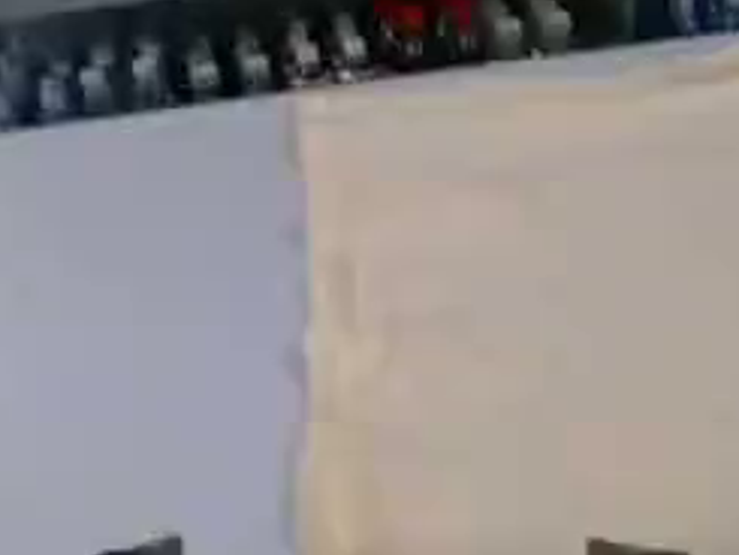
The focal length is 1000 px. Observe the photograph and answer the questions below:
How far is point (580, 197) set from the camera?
48.8 cm

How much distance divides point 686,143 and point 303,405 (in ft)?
0.91

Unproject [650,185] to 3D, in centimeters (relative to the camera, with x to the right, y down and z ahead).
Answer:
(13.6, -4.4, 49.3)

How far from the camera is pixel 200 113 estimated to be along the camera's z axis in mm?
633

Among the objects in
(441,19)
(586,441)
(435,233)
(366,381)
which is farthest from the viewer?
(441,19)

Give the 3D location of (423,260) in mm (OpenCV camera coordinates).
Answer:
(24, -7, 449)

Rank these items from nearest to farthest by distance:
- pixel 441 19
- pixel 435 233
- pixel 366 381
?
pixel 366 381 → pixel 435 233 → pixel 441 19

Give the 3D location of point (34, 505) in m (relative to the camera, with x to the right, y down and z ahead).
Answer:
(-0.114, 0.077, 0.331)

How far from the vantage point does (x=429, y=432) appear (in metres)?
0.34

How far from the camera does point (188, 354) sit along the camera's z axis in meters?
0.40

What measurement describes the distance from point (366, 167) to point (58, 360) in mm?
208

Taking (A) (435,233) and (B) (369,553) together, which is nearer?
(B) (369,553)

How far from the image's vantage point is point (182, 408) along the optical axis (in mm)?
371

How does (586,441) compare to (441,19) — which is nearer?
(586,441)

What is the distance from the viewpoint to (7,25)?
1541 millimetres

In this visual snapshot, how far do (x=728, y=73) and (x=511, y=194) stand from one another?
0.20 meters

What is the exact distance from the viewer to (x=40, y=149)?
608 millimetres

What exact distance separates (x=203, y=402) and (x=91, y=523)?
6.8 centimetres

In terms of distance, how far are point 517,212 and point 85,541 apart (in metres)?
0.26

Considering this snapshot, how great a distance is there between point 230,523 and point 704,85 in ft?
1.35

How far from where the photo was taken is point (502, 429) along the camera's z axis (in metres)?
0.34

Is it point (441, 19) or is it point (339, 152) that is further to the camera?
point (441, 19)

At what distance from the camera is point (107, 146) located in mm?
602
